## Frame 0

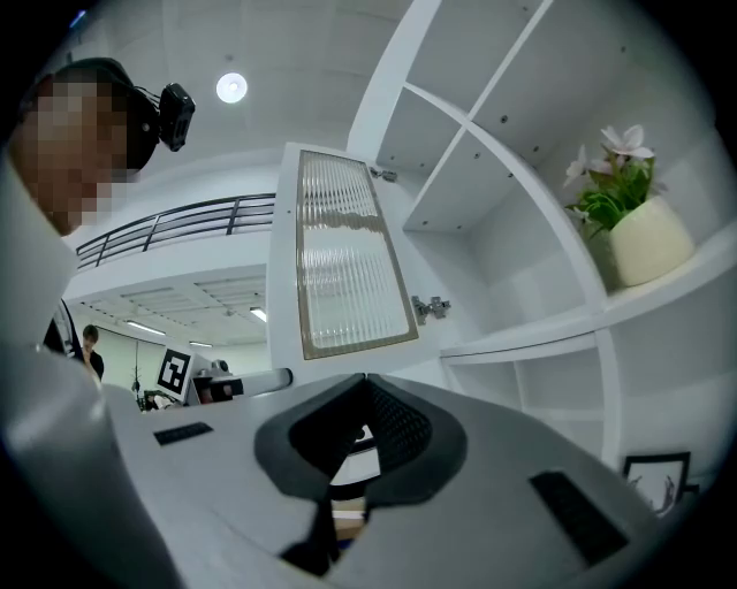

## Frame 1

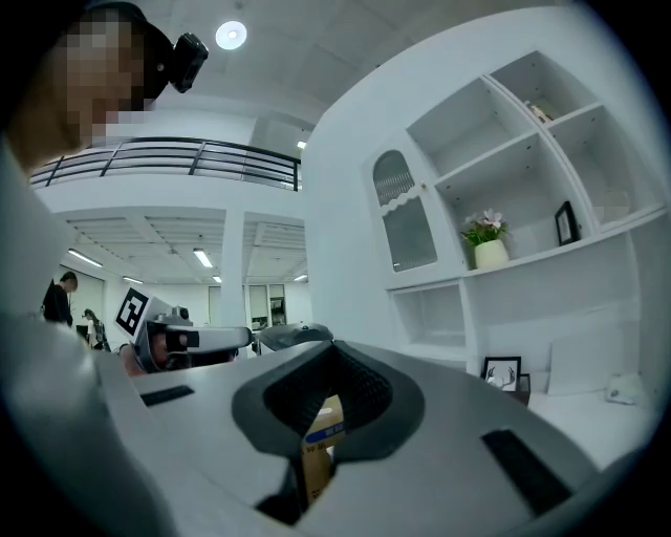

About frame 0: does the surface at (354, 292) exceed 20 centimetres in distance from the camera yes
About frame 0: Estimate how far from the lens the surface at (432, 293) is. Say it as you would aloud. thirty-eight centimetres
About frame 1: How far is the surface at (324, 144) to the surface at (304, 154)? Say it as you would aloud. seventy-five centimetres
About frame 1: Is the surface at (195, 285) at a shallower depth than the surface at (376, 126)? no
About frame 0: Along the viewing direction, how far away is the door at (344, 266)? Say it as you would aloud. thirty-five centimetres
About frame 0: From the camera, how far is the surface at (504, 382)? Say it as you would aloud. thirty-three centimetres
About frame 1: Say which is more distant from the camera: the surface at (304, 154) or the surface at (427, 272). the surface at (304, 154)
